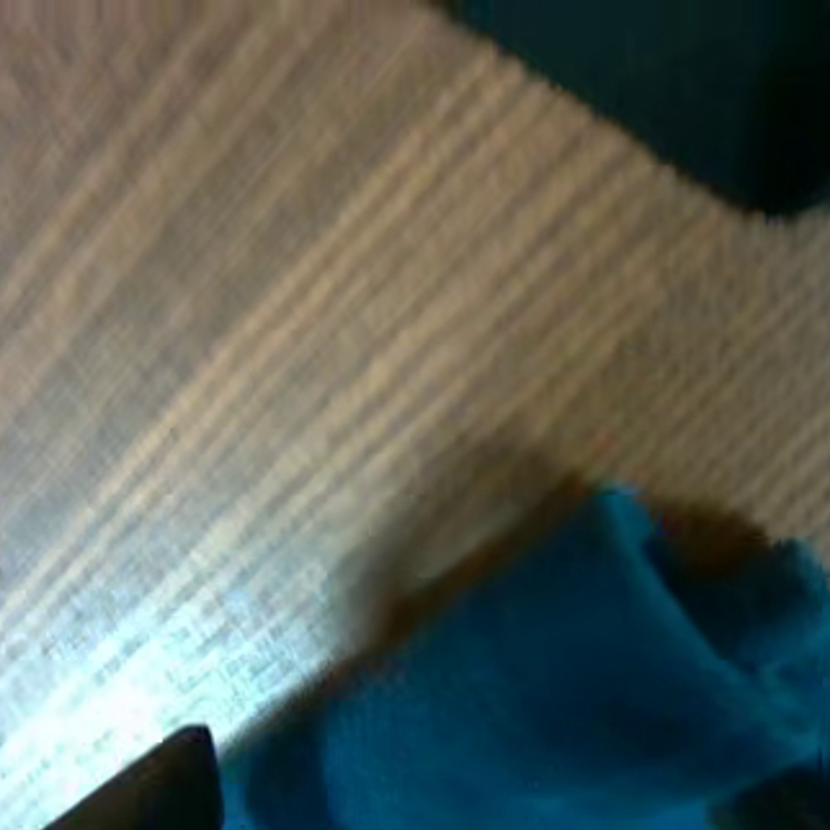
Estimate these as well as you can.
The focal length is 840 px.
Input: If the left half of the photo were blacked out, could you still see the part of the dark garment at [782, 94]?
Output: yes
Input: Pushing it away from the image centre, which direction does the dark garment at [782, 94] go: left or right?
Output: right
